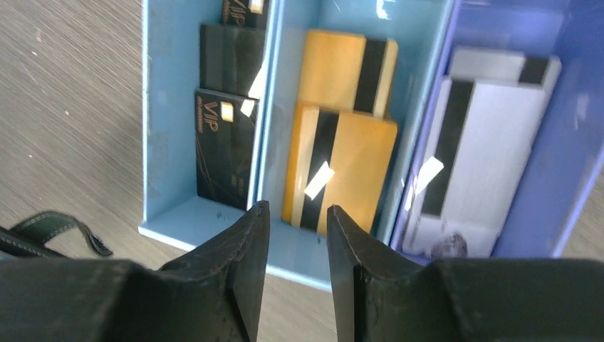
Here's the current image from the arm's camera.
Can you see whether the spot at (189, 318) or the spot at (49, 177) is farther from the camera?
It would be the spot at (49, 177).

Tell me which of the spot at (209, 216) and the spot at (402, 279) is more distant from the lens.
The spot at (209, 216), it's more distant.

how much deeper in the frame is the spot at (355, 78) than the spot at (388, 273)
The spot at (355, 78) is farther by 0.114 m.

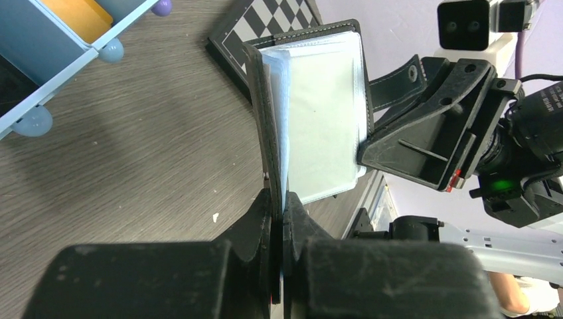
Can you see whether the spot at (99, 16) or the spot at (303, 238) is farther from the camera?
It would be the spot at (99, 16).

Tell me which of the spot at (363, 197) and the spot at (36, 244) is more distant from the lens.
The spot at (363, 197), it's more distant.

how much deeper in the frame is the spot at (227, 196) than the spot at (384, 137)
The spot at (227, 196) is farther by 0.126 m.

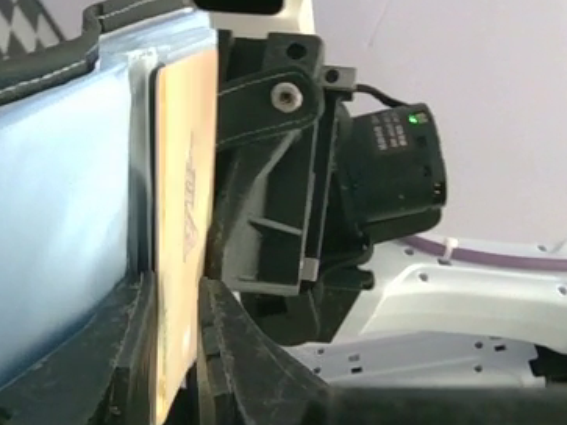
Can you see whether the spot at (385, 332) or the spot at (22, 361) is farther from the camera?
It would be the spot at (385, 332).

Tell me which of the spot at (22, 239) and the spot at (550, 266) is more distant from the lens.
The spot at (550, 266), it's more distant.

